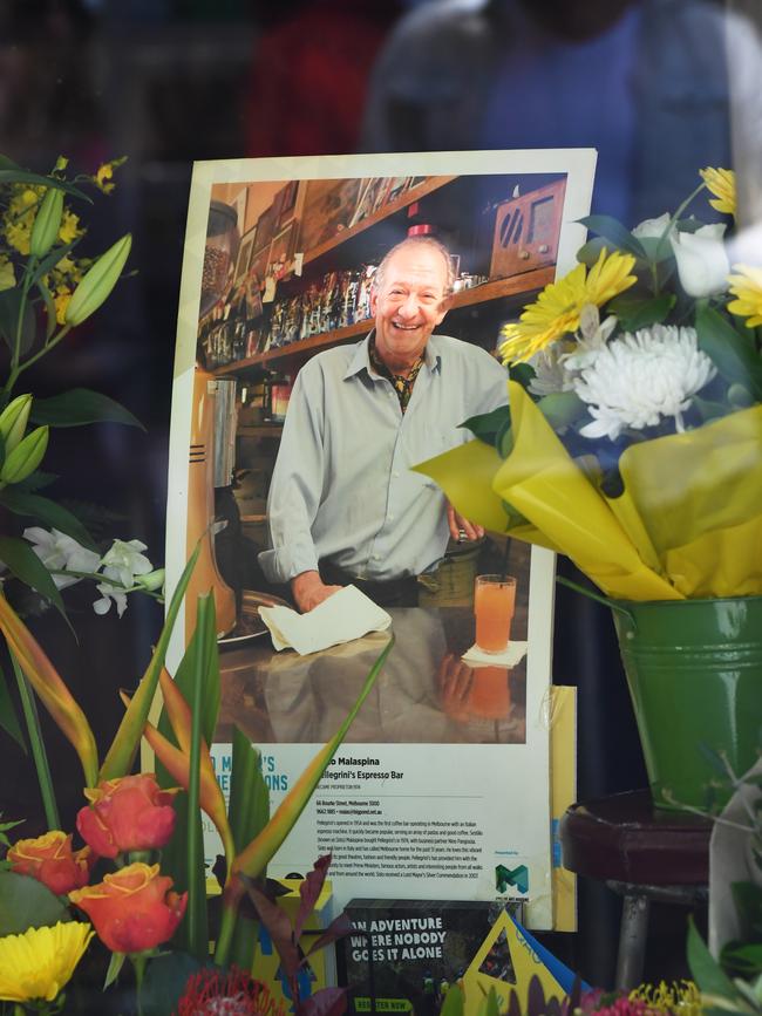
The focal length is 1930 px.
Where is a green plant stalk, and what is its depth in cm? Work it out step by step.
Position in the image: (195, 770)
Edge pixels: (191, 946), (202, 598)
Apparent size = √((202 - 191)² + (946 - 598)²) = 348 px
Physical size ≈ 24.0 cm
Depth = focal length · physical size / apparent size = 1930 · 24.0 / 348 = 133.1 cm
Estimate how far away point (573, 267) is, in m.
1.30
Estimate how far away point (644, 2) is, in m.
1.33
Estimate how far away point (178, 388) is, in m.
1.37
